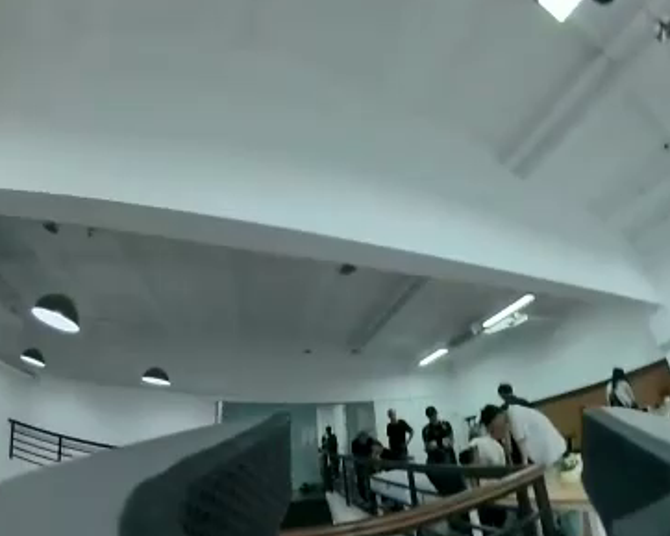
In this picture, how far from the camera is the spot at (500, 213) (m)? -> I'd estimate 1.870 m.
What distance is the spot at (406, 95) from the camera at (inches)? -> 83.3 in, roughly.
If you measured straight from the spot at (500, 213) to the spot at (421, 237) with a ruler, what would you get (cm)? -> That's roughly 90.8 cm.
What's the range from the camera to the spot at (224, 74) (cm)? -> Approximately 188.8 cm.
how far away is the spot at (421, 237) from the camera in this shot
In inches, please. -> About 58.8 in.
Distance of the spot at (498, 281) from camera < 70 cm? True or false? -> false
